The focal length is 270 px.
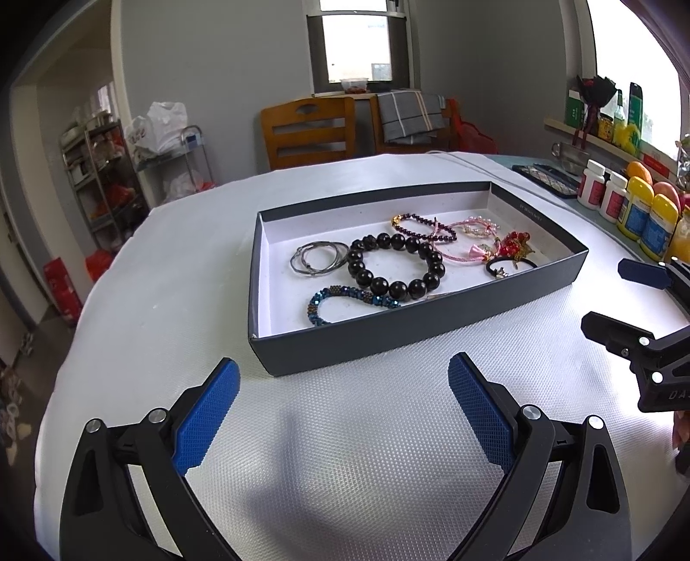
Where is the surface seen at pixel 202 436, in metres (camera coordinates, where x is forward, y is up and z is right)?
(0.070, -0.051, -0.048)

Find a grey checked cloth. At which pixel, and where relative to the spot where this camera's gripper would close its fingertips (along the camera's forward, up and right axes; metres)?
(412, 114), offset (0.828, 0.778, 0.292)

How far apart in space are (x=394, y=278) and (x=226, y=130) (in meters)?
1.175

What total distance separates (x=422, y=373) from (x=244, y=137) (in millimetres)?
1249

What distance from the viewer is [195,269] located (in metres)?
0.264

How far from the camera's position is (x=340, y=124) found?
1.033 metres

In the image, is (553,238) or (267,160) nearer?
(553,238)

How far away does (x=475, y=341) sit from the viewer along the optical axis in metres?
0.168

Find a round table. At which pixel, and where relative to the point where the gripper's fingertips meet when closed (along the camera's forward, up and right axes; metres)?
(181, 267), offset (0.139, 0.055, -0.192)

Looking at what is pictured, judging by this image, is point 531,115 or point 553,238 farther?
point 531,115

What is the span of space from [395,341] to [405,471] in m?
0.081

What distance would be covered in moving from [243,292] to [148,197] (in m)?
1.293

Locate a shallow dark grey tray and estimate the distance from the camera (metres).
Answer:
(388, 336), 0.158 metres

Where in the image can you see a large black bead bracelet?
(396, 265)

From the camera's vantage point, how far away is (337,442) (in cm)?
12.7

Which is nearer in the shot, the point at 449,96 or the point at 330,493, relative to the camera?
the point at 330,493

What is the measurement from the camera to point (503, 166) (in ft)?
1.580

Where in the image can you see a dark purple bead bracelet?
(422, 226)

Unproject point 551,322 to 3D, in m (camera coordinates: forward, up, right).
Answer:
(0.169, -0.030, 0.170)

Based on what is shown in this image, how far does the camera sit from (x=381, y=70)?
1.021 meters

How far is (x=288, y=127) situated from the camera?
1.029 meters

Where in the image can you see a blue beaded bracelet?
(345, 297)

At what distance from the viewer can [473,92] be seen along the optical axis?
951 millimetres
